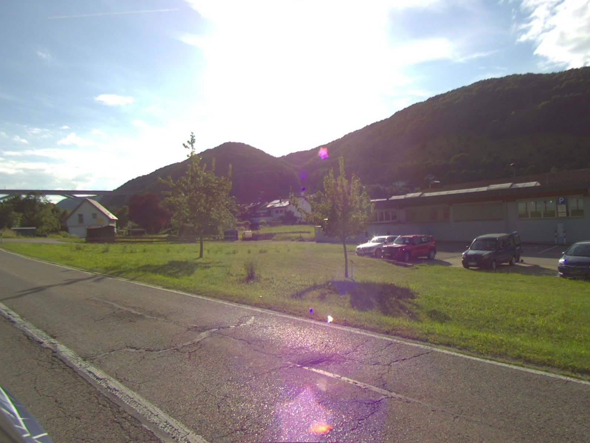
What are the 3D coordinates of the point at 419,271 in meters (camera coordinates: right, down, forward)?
(6.63, 2.59, 19.51)

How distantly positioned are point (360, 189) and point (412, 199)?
88.9ft

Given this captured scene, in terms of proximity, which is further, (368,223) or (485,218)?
(485,218)

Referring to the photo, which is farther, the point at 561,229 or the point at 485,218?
the point at 485,218

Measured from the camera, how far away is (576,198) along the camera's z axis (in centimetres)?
2852

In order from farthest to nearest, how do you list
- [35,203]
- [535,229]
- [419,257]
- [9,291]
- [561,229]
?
1. [35,203]
2. [535,229]
3. [561,229]
4. [419,257]
5. [9,291]

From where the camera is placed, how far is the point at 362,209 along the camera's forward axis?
44.8 ft

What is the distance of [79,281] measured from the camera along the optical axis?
10134mm

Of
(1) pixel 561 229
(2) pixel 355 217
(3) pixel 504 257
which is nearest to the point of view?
(2) pixel 355 217

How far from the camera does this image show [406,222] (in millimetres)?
41885

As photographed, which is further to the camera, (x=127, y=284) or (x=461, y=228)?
(x=461, y=228)

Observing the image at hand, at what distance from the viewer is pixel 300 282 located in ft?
37.0

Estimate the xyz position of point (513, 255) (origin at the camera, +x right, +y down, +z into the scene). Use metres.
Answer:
(12.43, 1.86, 20.65)

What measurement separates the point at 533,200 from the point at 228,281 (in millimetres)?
29926

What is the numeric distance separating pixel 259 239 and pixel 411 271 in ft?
140

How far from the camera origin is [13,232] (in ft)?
195

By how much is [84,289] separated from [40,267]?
7.34m

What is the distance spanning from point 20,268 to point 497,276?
19679mm

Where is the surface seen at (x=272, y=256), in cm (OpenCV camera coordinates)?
(-145, 219, 2391)

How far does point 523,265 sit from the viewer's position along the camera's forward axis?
21053mm

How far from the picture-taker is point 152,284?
31.6 ft

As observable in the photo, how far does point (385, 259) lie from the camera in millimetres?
23830

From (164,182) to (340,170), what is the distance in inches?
455
